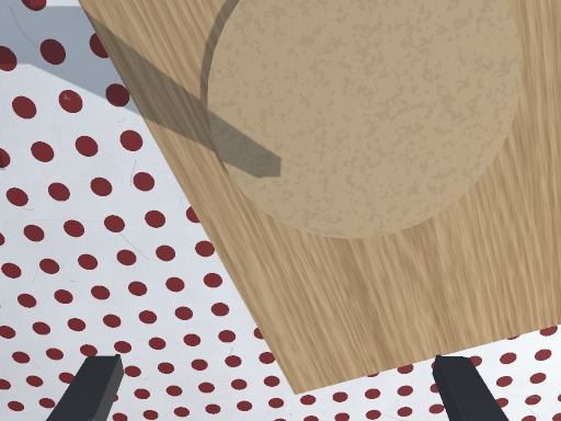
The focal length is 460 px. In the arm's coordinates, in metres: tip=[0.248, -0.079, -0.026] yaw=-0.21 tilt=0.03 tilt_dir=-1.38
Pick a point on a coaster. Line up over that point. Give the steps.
Coaster: at (362, 106)
Going straight down, the gripper lands at: (276, 220)
Offset right in the picture ≈ 0.028 m
Offset up in the picture ≈ 0.046 m
Picture right, in the arm's axes = (cos(yaw), sin(yaw)) = (cos(-0.21), sin(-0.21)) = (0.978, -0.208)
Picture up, in the arm's axes = (-sin(yaw), cos(yaw)) = (0.208, 0.978)
Move = offset right × picture right + offset up × picture up = 0.028 × (0.978, -0.208) + 0.046 × (0.208, 0.978) = (0.037, 0.039) m
New position = tip + move = (0.248, -0.079) + (0.037, 0.039) = (0.285, -0.040) m
Distance to move = √(0.037² + 0.039²) = 0.054 m
Lined up already (within 0.02 m)? 0.054 ≥ 0.02, so no
